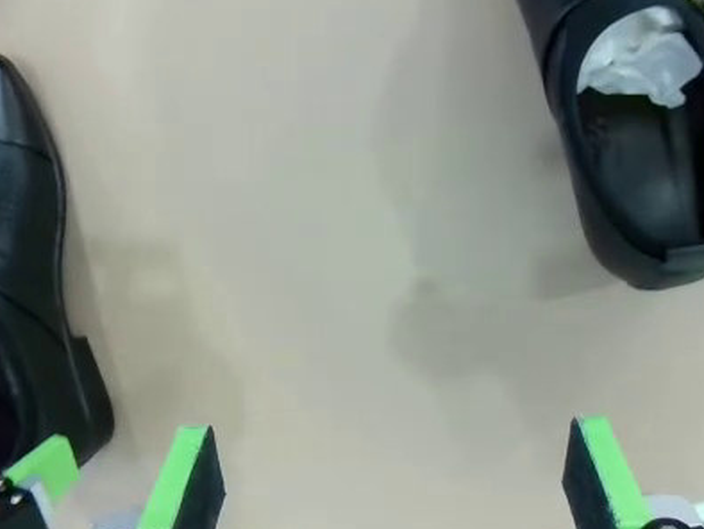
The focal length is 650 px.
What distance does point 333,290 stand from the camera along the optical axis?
0.36 m

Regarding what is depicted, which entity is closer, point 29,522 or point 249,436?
point 29,522

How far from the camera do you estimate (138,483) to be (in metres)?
0.40

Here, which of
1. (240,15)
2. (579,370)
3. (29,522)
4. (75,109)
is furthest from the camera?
(75,109)

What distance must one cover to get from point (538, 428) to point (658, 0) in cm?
22.8

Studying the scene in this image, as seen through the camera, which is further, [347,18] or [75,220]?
[75,220]

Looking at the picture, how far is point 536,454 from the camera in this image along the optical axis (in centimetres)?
34.1

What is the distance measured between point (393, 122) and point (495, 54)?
0.217ft

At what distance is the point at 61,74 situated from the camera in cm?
38.6

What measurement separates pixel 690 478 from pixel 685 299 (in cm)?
10.5

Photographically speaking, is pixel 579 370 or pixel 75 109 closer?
pixel 579 370

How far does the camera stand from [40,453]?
25.5 cm

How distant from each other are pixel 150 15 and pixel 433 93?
0.18m

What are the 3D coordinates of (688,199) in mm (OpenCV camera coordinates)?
(150, -29, 262)

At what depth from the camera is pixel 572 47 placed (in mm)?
236

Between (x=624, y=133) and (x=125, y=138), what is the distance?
0.934 feet

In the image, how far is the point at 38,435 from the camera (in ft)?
1.05

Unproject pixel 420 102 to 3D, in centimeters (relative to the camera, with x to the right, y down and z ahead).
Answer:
(3.6, -8.7, 33.9)

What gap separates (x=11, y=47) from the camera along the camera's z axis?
0.39 meters

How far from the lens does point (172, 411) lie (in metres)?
0.39

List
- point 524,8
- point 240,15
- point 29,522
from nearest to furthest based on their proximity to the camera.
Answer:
point 29,522 → point 524,8 → point 240,15

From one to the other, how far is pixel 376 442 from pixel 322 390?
0.04 m

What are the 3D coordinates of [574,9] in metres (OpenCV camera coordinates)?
(0.089, -0.102, 0.237)
